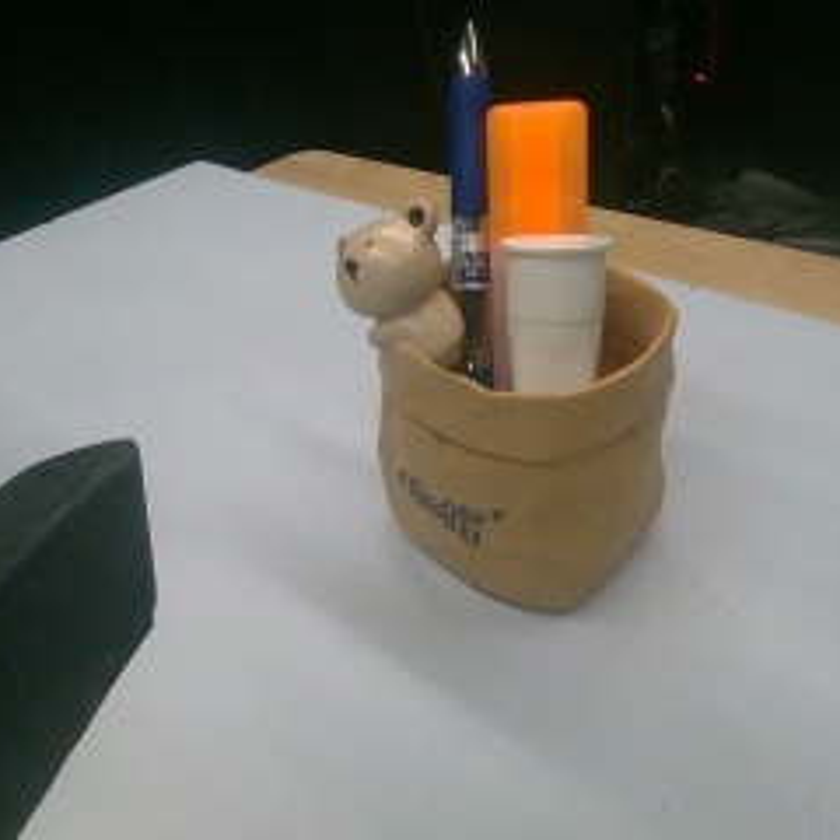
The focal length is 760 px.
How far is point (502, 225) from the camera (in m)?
0.202
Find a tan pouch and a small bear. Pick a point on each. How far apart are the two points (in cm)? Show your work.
Tan pouch: pixel (523, 474), depth: about 18.3 cm
Small bear: pixel (390, 260), depth: about 18.1 cm
Difference across the image: about 6.0 cm
Depth difference = 18.3 - 18.1 = 0.2 cm
Distance = sqrt(difference across the image^2 + depth difference^2) = sqrt(6.0^2 + 0.2^2) = 6.0 cm
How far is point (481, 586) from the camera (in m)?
0.216
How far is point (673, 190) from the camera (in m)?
1.796
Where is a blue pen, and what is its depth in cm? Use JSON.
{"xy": [470, 82], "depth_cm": 20.9}
